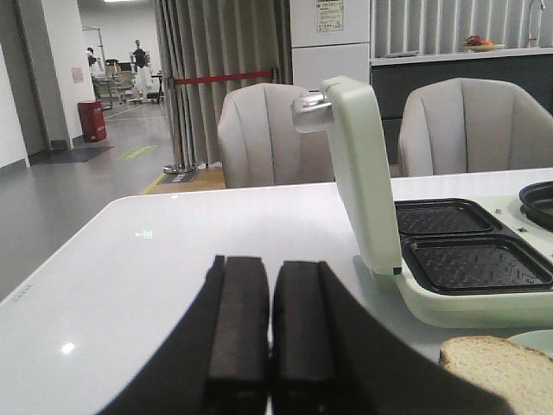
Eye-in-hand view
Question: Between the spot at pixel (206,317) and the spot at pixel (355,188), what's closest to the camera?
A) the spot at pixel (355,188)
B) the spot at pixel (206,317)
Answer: B

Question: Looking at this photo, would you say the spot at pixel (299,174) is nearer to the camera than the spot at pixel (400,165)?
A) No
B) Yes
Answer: A

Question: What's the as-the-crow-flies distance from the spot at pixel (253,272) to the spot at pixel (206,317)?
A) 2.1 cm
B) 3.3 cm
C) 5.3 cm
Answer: A

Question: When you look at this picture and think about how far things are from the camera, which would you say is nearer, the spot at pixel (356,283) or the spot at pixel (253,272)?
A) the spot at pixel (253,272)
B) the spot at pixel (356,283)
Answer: A

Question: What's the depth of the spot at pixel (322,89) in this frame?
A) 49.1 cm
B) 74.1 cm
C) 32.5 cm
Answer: A

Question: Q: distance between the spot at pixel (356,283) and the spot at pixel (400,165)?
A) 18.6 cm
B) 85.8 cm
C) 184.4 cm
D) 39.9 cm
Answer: B

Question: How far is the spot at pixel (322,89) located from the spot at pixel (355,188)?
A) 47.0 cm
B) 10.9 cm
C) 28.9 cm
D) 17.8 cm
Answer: D

